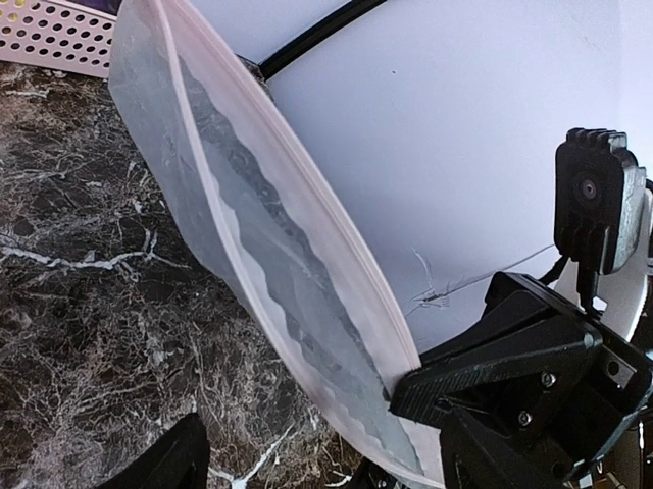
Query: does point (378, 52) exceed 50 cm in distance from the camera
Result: yes
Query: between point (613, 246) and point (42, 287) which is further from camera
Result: point (42, 287)
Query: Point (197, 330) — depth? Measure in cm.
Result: 29.6
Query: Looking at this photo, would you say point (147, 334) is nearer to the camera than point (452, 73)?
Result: yes
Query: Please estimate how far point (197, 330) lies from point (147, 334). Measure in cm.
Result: 5.3
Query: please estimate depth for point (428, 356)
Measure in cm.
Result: 11.8
